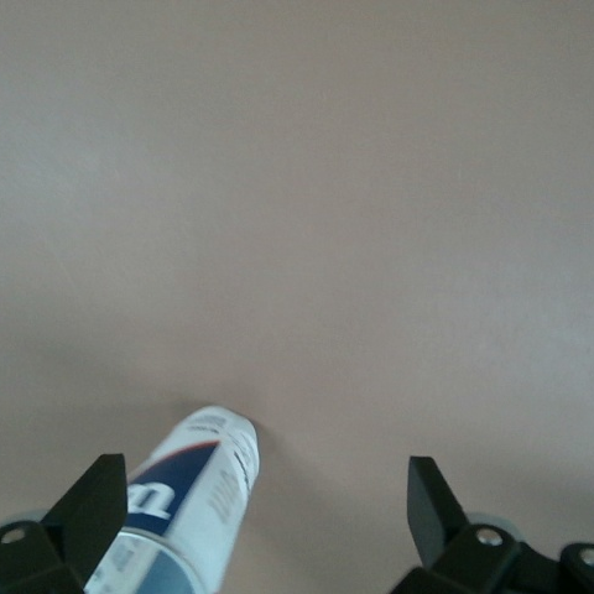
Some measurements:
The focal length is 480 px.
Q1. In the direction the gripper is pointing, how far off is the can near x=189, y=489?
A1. 92 mm ahead.

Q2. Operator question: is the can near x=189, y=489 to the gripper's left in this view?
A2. Yes.

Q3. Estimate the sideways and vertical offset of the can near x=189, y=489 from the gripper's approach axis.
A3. Shift 48 mm to the left and 48 mm down.

